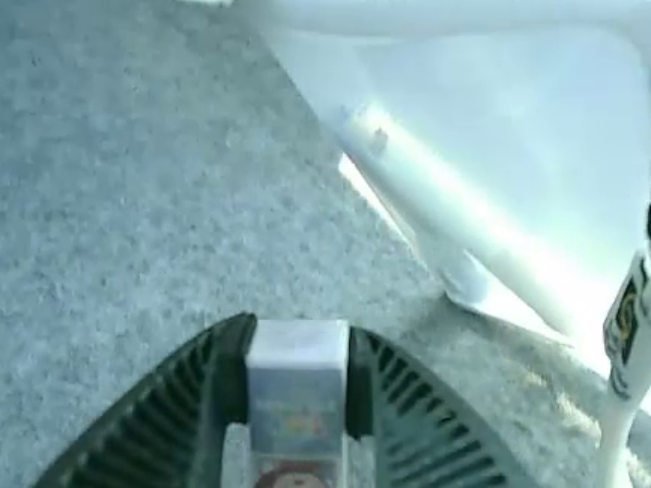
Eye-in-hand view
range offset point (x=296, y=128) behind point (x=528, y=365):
116 mm.
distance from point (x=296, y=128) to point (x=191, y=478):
340 mm.
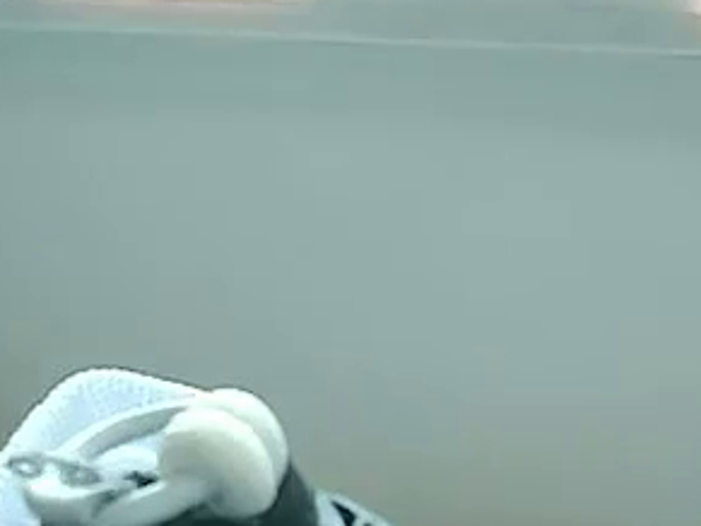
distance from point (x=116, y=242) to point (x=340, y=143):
124 mm.
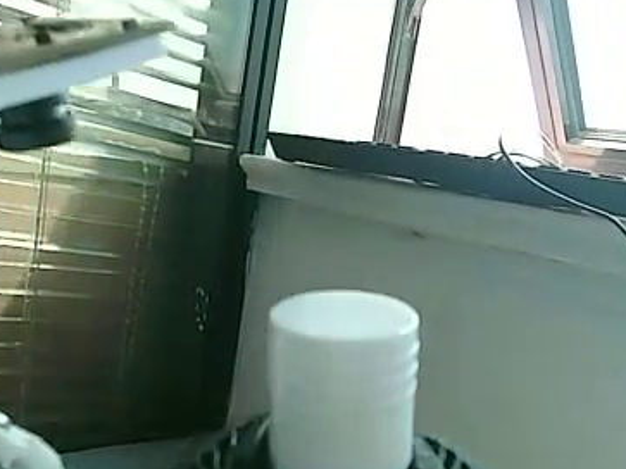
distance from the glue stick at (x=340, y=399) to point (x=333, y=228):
511 mm.
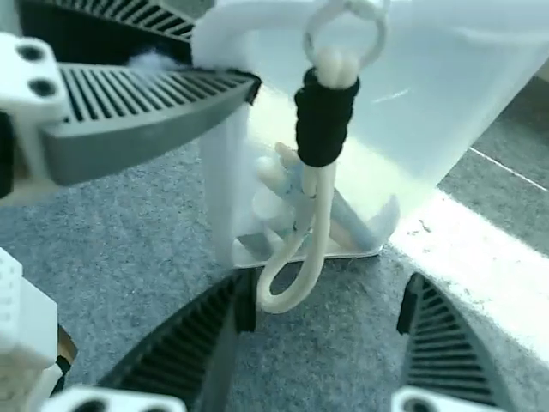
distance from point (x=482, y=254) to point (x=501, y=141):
122 mm.
